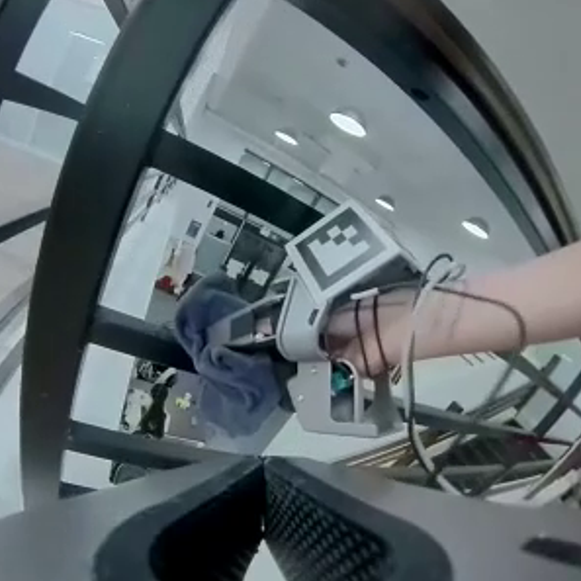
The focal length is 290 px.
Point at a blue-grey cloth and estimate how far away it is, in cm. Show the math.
Position in the image: (239, 400)
Endpoints: (203, 280), (250, 433)
Size in pixels = √((250 − 203)² + (433 − 280)²) = 160 px
Real size ≈ 15.2 cm
Distance = focal length × real size ÷ size in pixels = 290 × 15.2 ÷ 160 = 27.6 cm
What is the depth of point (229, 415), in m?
0.263
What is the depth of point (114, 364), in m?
0.965
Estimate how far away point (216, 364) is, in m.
0.239
